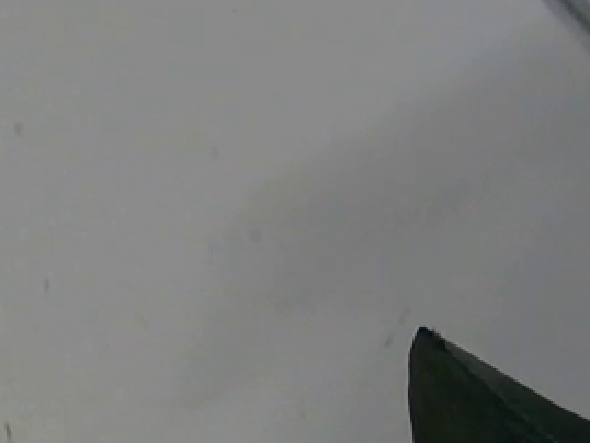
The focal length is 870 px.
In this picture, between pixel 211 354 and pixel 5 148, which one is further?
pixel 5 148

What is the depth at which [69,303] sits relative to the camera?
329mm

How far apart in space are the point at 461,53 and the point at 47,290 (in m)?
0.19

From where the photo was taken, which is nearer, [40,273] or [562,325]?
[562,325]

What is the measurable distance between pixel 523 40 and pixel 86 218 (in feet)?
0.62

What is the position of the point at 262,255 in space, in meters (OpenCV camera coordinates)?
(-0.013, 0.013, 0.330)

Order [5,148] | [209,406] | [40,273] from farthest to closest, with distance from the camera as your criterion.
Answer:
1. [5,148]
2. [40,273]
3. [209,406]

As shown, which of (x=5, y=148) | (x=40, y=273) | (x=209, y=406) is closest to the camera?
(x=209, y=406)

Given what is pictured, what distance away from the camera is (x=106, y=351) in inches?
12.60

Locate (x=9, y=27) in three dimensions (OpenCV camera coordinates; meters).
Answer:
(-0.131, -0.089, 0.386)

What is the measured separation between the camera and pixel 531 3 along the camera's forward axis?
36.5cm

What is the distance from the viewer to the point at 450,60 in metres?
0.36

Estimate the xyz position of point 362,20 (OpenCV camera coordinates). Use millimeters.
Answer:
(27, -84, 369)

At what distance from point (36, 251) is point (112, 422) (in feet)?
0.26

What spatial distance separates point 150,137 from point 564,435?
276mm

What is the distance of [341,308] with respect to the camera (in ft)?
1.05

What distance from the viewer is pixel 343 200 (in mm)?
337

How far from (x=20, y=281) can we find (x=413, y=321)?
0.15 metres

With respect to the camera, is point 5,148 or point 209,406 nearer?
point 209,406

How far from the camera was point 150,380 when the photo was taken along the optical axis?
314 mm

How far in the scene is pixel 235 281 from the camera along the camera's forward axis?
327 millimetres

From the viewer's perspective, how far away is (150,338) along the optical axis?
321 millimetres

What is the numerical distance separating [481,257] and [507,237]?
1.2 centimetres
